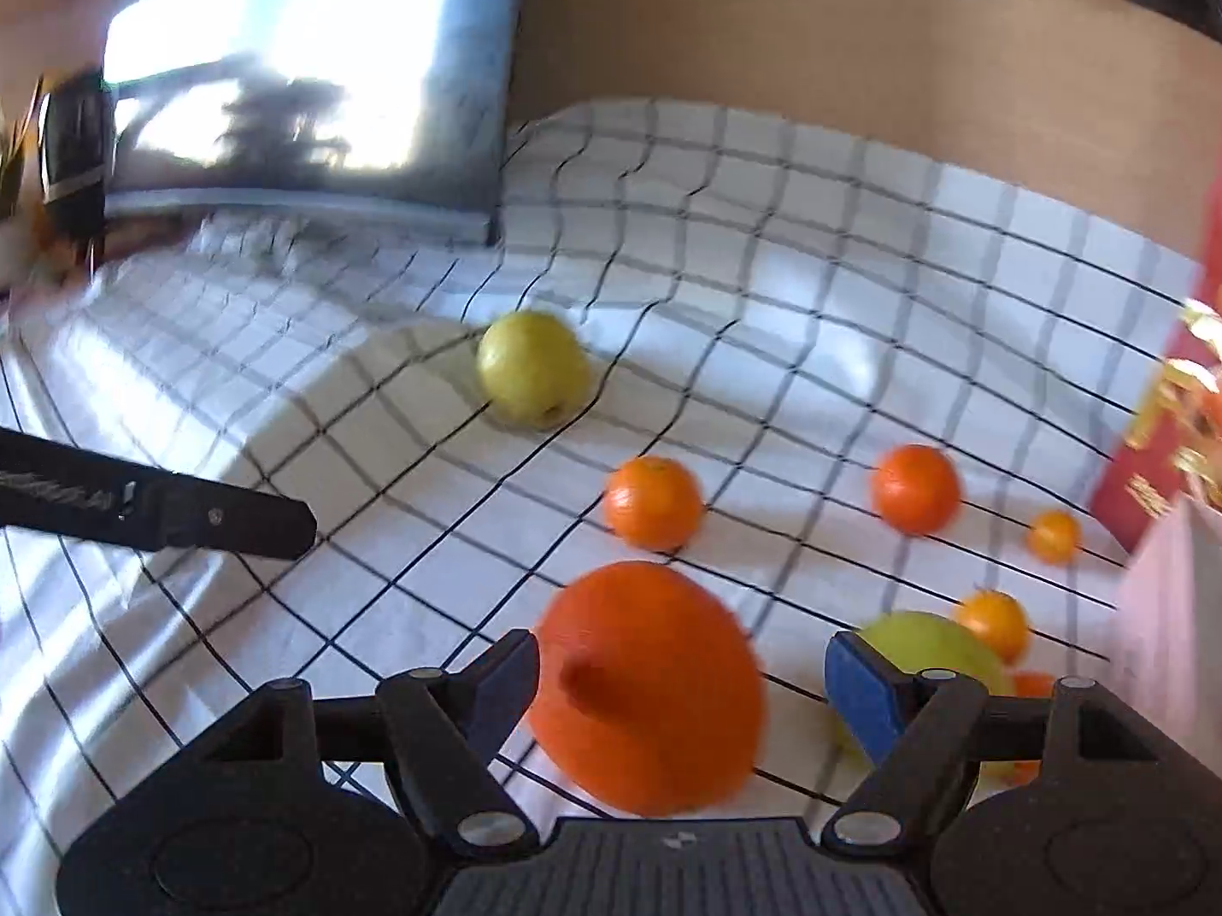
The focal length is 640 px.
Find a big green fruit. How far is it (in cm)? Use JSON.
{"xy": [532, 364], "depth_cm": 31.9}
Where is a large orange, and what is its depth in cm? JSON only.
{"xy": [646, 707], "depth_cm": 16.0}
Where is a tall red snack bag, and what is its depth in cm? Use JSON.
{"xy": [1207, 437], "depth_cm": 25.0}
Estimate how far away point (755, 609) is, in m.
0.267
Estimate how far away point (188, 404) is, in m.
0.295
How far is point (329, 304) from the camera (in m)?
0.351
